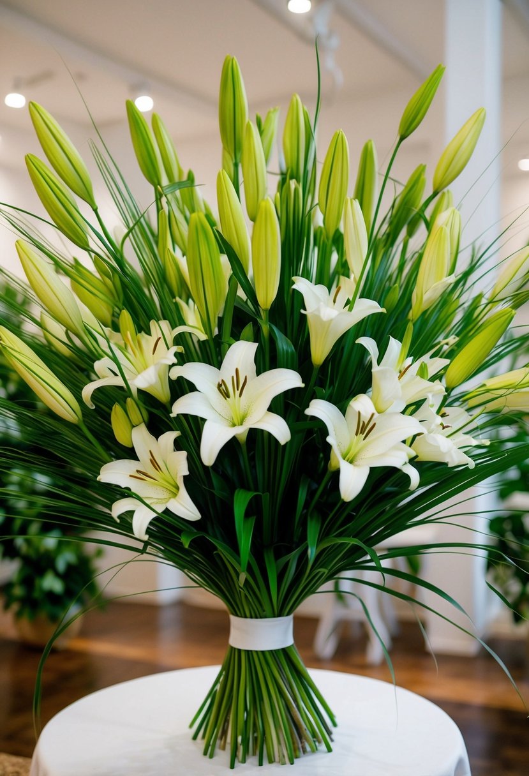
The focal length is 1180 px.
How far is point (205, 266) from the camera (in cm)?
132.9
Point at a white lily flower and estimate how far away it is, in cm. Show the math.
Position in the image: (234, 399)
Endpoints: (173, 414), (301, 380)
Apparent size = √((301 - 173)² + (414 - 380)²) = 132 px
True size ≈ 15.0 cm
Depth = focal length × true size / apparent size = 1180 × 15.0 / 132 = 134.1 cm
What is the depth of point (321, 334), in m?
1.346
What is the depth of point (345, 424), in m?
1.349
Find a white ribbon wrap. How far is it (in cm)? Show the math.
Position in the image: (261, 632)
Endpoints: (230, 633), (293, 632)
Apparent size = √((293 - 230)² + (633 - 632)²) = 63 px
True size ≈ 8.2 cm
Depth = focal length × true size / apparent size = 1180 × 8.2 / 63 = 153.6 cm
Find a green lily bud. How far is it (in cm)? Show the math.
Position in the image: (205, 272)
Endpoints: (197, 212), (211, 337)
Apparent size = √((211 - 197)² + (337 - 212)²) = 126 px
True size ≈ 14.1 cm
Depth = focal length × true size / apparent size = 1180 × 14.1 / 126 = 132.0 cm
